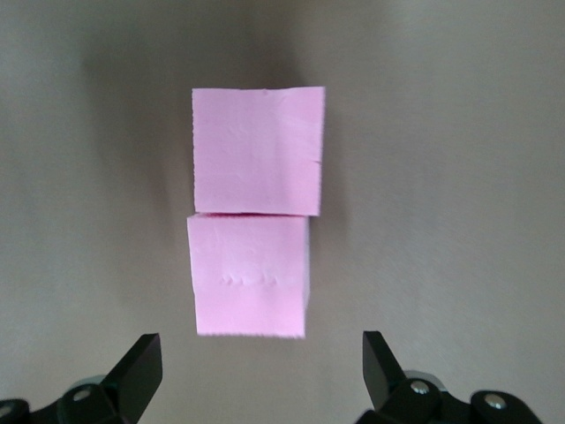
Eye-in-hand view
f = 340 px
How big is the depth gap between point column 40, row 155 and point column 238, row 118? In cm, please.
=> 8.6 cm
I need to know: is point column 431, row 302 over 10 cm from the camera?
=> yes
distance point column 543, row 300 and point column 238, row 118
In cm, please.
=> 22.2 cm
How far off is point column 408, row 154 from whoever took this picture? In cm, please.
=> 21.1 cm
Check whether the distance from the camera to point column 157, row 231 exceeds 38 cm.
=> no
Please determine how far apart point column 40, row 155 and point column 157, row 231 are. In cm, please.
=> 10.0 cm
What's the distance from my viewpoint to point column 151, row 151? In cm, please.
=> 22.9 cm
